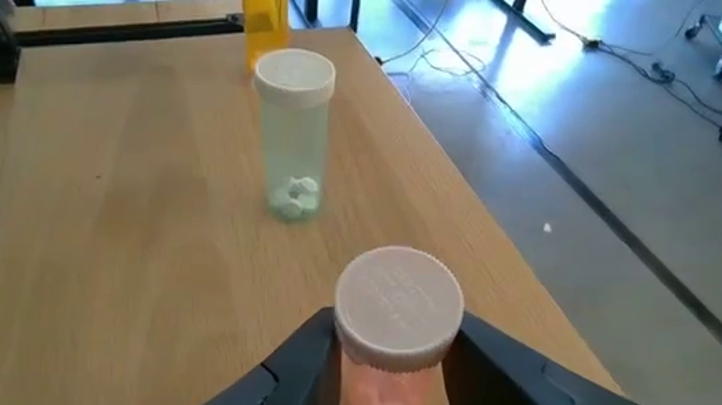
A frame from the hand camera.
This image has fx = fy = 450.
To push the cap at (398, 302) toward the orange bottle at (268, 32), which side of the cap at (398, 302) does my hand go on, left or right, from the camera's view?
right

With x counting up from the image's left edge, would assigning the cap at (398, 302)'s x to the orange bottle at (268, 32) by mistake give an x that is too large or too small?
too large

